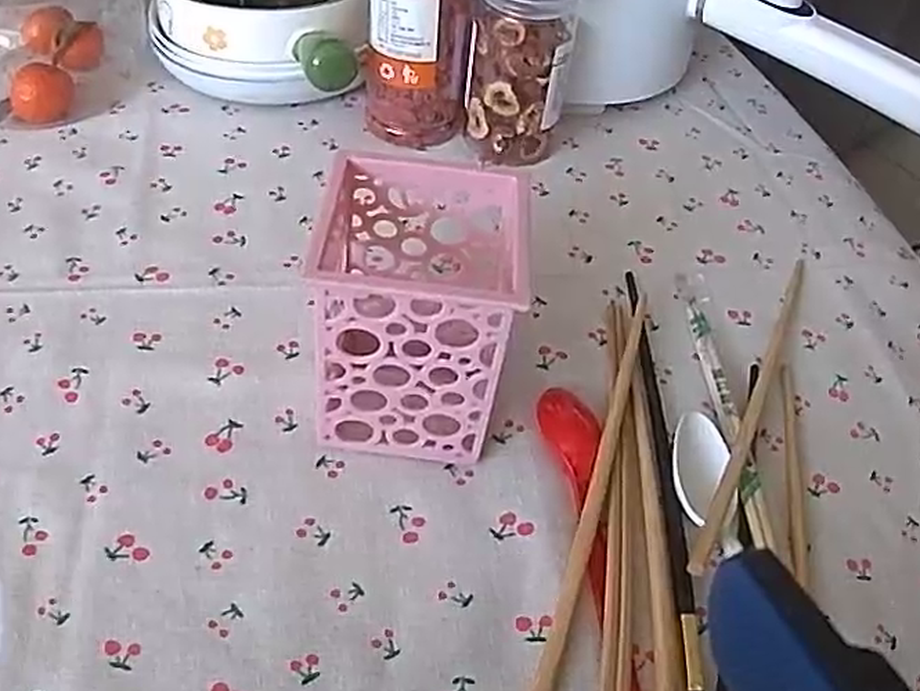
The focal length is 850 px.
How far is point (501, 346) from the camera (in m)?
0.294
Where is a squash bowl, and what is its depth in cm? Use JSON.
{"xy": [213, 36], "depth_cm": 48.4}
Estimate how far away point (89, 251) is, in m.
0.430
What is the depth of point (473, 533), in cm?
32.5
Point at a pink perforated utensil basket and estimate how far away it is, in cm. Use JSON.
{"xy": [421, 255], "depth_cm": 35.5}
